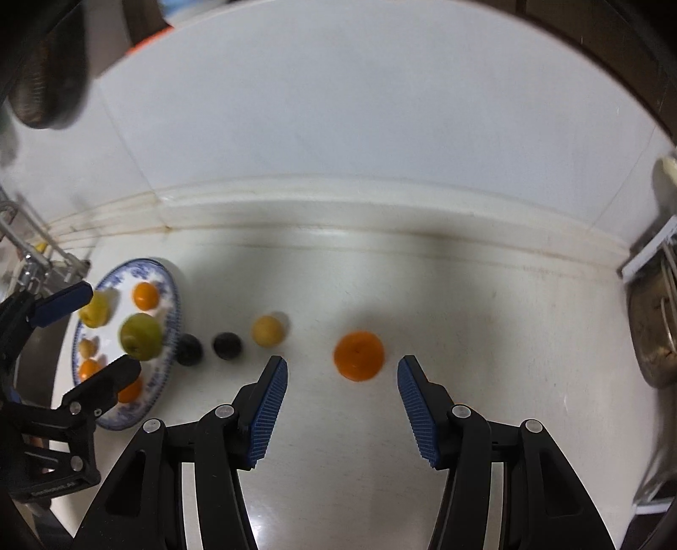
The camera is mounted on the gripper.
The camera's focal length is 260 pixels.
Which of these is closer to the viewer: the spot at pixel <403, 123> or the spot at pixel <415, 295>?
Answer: The spot at pixel <403, 123> is in front.
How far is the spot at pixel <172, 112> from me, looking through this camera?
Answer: 16.5cm, roughly.
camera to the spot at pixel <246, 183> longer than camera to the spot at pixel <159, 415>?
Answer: yes
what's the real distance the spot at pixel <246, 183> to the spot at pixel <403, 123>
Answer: The distance is about 17.2cm.
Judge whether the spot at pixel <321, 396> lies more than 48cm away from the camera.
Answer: no
